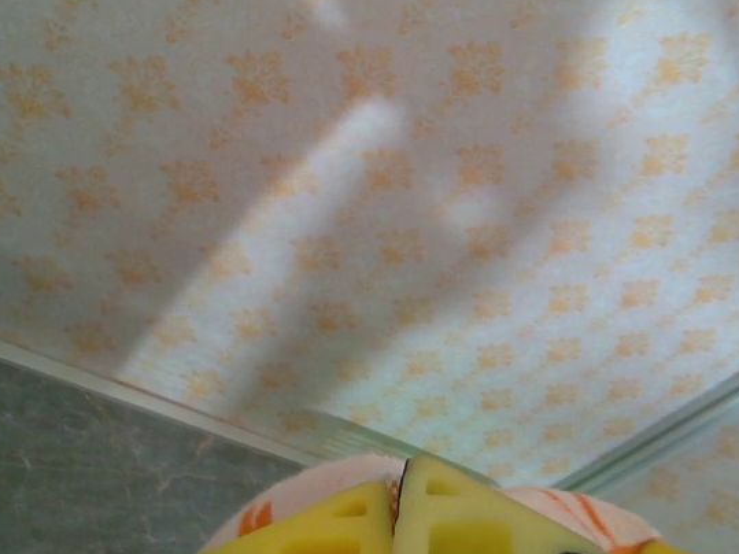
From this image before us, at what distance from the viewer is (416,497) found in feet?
0.257

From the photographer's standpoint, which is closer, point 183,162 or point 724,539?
point 183,162

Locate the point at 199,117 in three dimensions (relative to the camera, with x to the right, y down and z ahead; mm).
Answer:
(-149, -140, 484)

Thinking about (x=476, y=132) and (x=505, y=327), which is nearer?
(x=476, y=132)

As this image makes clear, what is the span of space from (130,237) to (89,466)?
246 mm

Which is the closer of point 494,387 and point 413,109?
point 413,109

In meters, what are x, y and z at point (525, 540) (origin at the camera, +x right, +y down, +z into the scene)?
(0.019, 0.033, 0.065)

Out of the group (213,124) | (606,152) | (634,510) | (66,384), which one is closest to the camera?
(213,124)

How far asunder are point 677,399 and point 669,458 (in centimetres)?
10.1

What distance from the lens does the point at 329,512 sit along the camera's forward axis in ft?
0.249

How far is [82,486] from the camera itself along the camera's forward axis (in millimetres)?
551

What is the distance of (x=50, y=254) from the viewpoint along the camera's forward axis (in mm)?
559

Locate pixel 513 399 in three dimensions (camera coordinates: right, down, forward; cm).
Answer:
(20.7, 17.7, 76.3)

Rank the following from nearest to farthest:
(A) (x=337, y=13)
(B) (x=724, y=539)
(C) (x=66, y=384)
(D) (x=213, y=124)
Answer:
(A) (x=337, y=13), (D) (x=213, y=124), (C) (x=66, y=384), (B) (x=724, y=539)

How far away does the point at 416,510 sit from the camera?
74 millimetres

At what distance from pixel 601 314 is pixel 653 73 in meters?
0.299

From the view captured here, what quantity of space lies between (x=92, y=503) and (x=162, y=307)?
0.212m

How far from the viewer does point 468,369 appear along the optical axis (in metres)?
0.716

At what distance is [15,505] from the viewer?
1.652 feet

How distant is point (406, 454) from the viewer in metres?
0.824

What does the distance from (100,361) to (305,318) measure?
0.253 m

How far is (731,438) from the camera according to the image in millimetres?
754

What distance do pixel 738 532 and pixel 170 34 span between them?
2.905 feet
